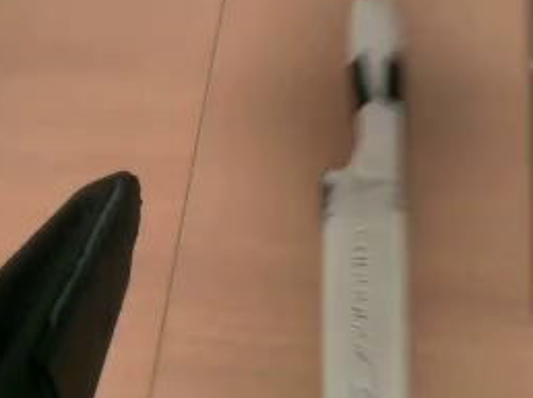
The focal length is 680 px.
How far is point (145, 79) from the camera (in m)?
0.412
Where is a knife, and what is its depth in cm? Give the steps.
Pixel: (366, 345)
Endpoints: (323, 241), (405, 241)
Span in pixels = 405 - 323 = 82 px
Actual span ≈ 4.2 cm
Depth = focal length × actual span / span in pixels = 680 × 4.2 / 82 = 34.8 cm
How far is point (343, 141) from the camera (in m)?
0.379
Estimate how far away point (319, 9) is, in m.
0.416
